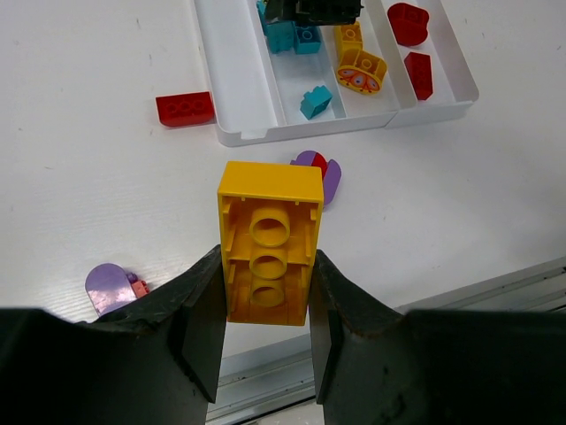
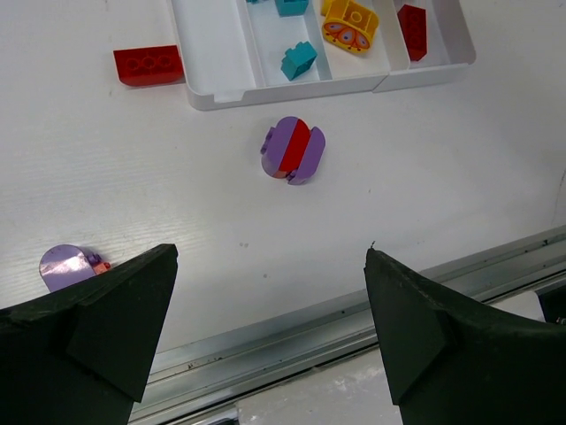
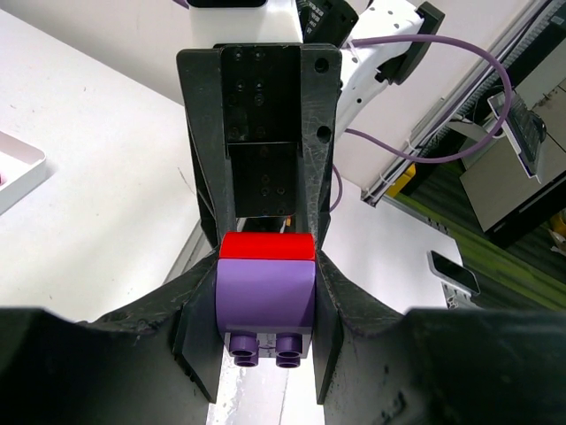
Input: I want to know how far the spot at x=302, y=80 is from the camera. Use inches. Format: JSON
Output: {"result_in": 6.7}
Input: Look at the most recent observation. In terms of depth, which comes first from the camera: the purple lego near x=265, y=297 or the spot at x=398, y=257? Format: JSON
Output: {"result": "purple lego near x=265, y=297"}
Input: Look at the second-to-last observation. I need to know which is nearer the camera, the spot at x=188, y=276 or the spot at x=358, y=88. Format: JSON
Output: {"result": "spot at x=188, y=276"}
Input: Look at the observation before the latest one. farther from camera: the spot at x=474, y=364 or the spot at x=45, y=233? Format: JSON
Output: {"result": "spot at x=45, y=233"}
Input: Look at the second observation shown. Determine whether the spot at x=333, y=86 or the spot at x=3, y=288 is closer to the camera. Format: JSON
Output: {"result": "spot at x=3, y=288"}
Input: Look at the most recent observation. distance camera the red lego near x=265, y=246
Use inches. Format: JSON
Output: {"result_in": 4.7}
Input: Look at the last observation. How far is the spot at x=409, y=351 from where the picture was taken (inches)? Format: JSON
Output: {"result_in": 1.4}
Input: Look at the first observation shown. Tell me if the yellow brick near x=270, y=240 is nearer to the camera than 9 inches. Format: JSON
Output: {"result": true}
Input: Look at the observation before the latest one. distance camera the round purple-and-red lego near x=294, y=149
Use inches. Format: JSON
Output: {"result_in": 14.5}
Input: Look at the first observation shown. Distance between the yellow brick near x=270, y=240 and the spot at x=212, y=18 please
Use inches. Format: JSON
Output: {"result_in": 17.9}
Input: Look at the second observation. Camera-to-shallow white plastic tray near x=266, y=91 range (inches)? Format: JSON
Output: {"result_in": 14.7}
